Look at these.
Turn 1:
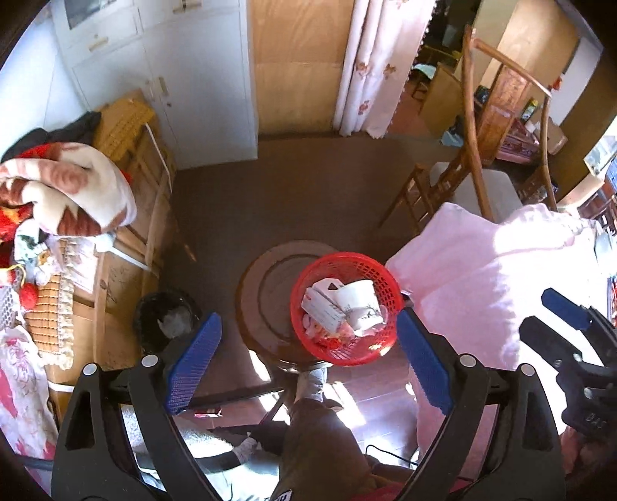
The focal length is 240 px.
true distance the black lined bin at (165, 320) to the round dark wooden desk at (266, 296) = 499 mm
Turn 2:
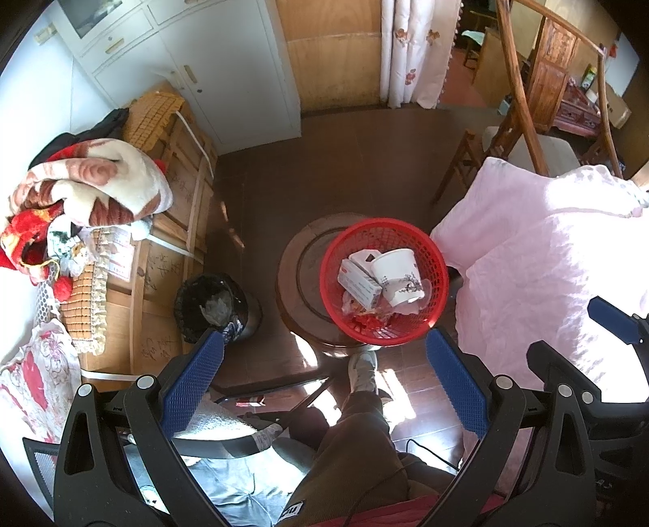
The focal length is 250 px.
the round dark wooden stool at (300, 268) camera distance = 593 mm
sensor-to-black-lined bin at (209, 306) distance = 857 mm
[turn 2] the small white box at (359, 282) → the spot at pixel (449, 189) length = 943 mm
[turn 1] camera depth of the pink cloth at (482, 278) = 258 mm
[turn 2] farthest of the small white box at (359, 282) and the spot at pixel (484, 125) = the spot at pixel (484, 125)
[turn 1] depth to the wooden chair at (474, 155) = 471 mm
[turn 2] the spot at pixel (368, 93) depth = 1354 mm
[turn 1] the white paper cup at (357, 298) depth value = 416 mm
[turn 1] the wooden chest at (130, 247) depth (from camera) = 695 mm
